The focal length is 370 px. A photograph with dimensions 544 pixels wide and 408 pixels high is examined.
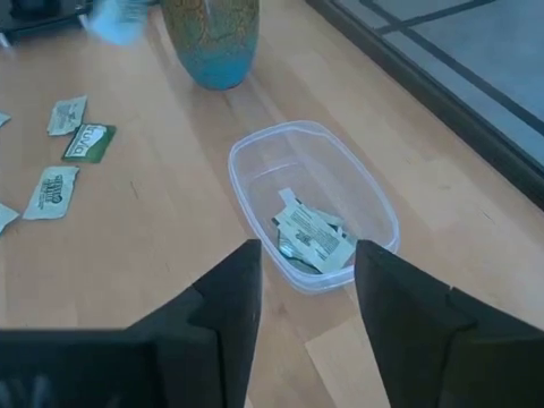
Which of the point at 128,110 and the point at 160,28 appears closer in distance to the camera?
the point at 128,110

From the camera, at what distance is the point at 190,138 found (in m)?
0.38

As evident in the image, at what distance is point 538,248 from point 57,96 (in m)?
0.51

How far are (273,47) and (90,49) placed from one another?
245 millimetres

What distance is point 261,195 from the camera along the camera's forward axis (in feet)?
1.07

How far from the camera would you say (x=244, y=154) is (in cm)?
32.5

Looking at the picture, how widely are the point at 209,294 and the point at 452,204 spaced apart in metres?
0.31

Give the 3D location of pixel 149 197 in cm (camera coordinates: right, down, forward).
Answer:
(-11.1, -0.6, 33.4)

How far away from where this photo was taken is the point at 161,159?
0.36m

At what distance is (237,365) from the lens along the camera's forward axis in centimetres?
7.2

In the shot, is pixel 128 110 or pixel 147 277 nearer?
pixel 147 277

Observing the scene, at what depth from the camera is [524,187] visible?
12.89 inches

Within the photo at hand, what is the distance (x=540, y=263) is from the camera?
28.7 cm

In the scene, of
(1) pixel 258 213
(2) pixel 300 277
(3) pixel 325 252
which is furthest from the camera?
(1) pixel 258 213

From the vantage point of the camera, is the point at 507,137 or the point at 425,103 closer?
the point at 507,137

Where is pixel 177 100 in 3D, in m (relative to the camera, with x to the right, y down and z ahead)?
(-0.107, -0.118, 0.418)

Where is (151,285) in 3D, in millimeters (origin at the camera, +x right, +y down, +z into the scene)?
(-93, 62, 284)

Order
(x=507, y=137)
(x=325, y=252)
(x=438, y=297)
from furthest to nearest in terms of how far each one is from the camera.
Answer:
(x=507, y=137)
(x=325, y=252)
(x=438, y=297)

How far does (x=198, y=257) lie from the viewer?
297 millimetres

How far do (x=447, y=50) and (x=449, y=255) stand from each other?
197.6 centimetres

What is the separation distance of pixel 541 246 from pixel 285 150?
9.11 inches

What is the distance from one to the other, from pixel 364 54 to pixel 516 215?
0.878 ft

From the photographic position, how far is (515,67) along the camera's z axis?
1788 millimetres
